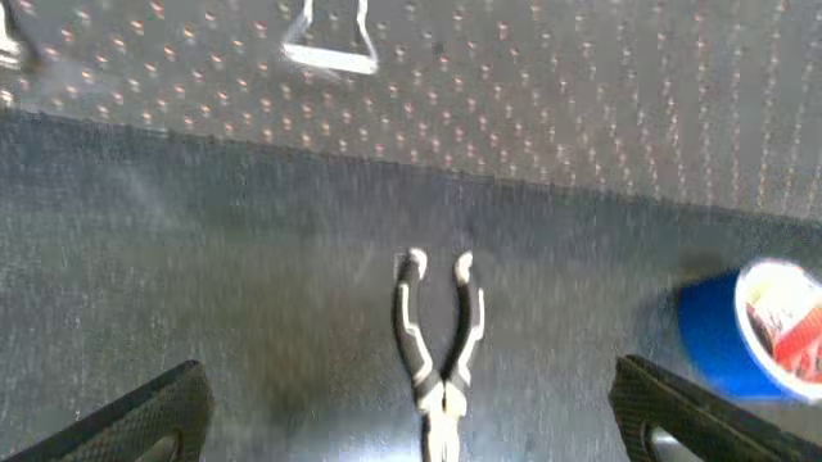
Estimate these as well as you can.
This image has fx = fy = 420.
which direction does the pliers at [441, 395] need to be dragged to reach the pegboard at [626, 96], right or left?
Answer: right
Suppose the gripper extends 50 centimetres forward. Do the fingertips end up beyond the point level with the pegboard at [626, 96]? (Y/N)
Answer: Y.
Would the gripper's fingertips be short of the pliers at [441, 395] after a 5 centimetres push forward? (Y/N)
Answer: Y.
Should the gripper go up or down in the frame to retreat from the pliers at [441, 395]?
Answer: up
